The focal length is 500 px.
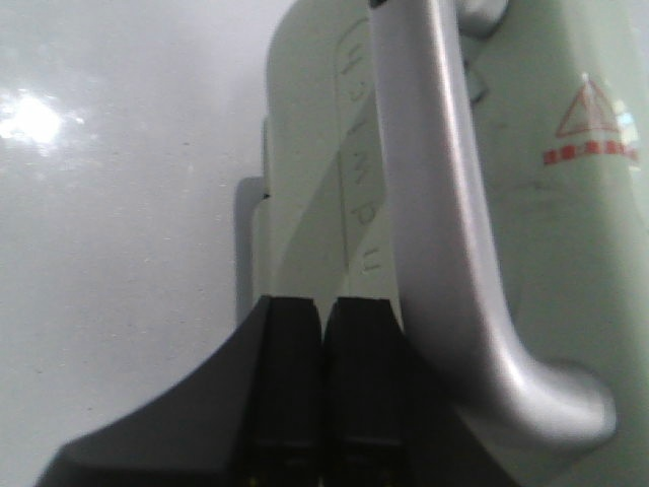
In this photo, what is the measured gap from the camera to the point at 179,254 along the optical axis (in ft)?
1.027

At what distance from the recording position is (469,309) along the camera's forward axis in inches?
3.78

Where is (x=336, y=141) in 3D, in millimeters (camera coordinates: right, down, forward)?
(4, -31, 195)

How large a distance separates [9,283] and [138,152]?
10.5 centimetres

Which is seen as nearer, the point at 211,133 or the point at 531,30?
the point at 531,30

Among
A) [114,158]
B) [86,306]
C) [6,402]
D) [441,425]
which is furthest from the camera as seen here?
[114,158]

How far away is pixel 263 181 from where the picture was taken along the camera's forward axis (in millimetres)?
353

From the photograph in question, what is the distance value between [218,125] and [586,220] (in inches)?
10.90

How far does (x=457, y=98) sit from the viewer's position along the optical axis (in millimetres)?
108

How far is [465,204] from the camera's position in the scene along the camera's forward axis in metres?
0.100

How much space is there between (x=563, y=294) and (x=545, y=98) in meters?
0.052

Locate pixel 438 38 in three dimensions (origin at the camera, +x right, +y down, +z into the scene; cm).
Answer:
(2.5, -4.1, 11.3)

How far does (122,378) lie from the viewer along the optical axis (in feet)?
0.915

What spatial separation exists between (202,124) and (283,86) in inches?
4.89

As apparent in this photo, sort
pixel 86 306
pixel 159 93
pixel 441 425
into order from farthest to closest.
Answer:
pixel 159 93
pixel 86 306
pixel 441 425

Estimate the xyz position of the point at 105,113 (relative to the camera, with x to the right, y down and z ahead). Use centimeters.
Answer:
(-13.9, -6.8, 31.8)

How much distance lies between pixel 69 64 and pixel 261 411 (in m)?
0.310

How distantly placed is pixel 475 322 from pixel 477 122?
0.076m

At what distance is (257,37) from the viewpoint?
38.8cm

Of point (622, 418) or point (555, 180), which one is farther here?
point (555, 180)

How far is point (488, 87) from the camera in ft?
0.488

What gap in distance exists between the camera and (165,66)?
13.64 inches

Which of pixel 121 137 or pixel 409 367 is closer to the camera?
pixel 409 367
